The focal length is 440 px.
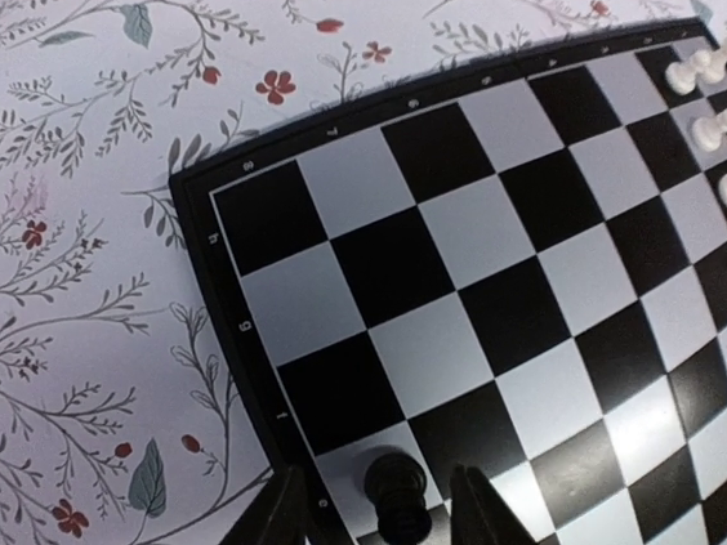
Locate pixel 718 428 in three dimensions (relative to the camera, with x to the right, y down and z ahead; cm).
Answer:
(14.5, 6.5, 13.2)

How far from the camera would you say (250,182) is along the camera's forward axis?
0.480 feet

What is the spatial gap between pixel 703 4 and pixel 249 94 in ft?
0.93

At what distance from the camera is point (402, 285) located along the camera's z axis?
14.1 centimetres

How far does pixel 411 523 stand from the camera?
0.09m

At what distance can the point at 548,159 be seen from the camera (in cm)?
14.8

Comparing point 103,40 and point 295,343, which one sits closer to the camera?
point 295,343

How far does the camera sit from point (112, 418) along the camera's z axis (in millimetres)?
149

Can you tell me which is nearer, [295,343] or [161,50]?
[295,343]

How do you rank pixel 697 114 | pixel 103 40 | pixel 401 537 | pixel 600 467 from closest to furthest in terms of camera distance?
pixel 401 537 → pixel 600 467 → pixel 697 114 → pixel 103 40

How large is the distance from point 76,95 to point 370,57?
14.3 cm

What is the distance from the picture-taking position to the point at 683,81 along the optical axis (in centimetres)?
15.1

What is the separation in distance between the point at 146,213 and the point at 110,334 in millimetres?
51

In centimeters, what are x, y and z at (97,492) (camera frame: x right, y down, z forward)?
(-11.0, 9.1, 14.4)

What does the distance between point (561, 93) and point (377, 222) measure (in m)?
0.09

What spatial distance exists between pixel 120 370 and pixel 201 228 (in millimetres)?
67

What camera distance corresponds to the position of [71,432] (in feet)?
0.48

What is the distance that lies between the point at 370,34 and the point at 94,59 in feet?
0.45

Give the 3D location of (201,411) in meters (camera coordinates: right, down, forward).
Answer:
(-0.060, 0.051, 0.150)

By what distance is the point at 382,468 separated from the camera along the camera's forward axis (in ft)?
0.42

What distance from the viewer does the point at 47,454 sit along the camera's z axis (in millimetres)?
145

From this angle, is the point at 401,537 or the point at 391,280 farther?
the point at 391,280

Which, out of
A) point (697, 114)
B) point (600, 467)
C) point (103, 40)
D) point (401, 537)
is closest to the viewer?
point (401, 537)
